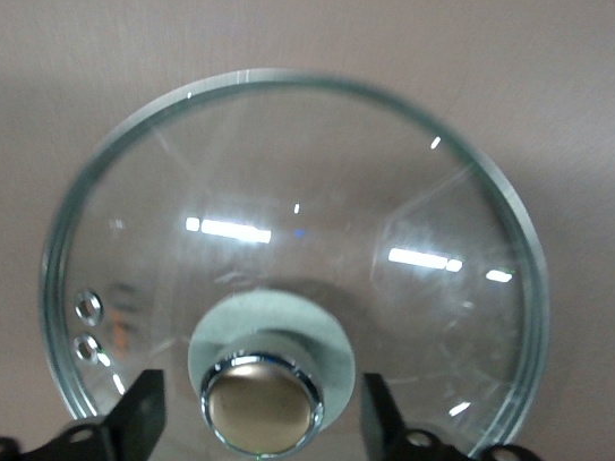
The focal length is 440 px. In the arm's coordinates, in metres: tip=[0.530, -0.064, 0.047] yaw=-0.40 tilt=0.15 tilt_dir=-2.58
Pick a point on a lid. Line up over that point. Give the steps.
Lid: pixel (278, 235)
Going straight down, the gripper lands at: (262, 405)
Offset right in the picture ≈ 0.001 m
Offset up in the picture ≈ 0.054 m
Picture right, in the arm's axes = (cos(yaw), sin(yaw)) = (cos(-0.40), sin(-0.40)) = (0.921, -0.389)
Picture up, in the arm's axes = (-sin(yaw), cos(yaw)) = (0.389, 0.921)
Move = offset right × picture right + offset up × picture up = 0.001 × (0.921, -0.389) + 0.054 × (0.389, 0.921) = (0.022, 0.049) m
Target = tip + move = (0.530, -0.064) + (0.022, 0.049) = (0.552, -0.015) m
Length of the move = √(0.022² + 0.049²) = 0.054 m
Lined up before the move (within 0.02 m)? 0.054 ≥ 0.02, so no
